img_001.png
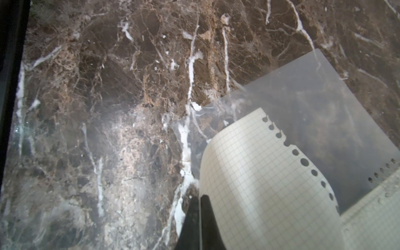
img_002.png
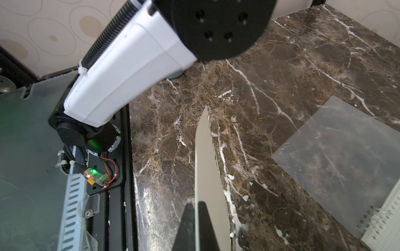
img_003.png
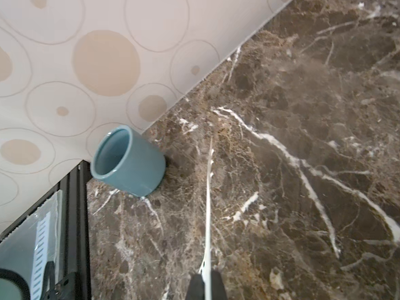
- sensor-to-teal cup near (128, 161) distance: 282 mm
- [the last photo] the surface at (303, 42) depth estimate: 313 mm
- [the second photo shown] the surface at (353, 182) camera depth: 278 mm
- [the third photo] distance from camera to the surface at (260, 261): 216 mm
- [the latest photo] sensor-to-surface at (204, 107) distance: 358 mm
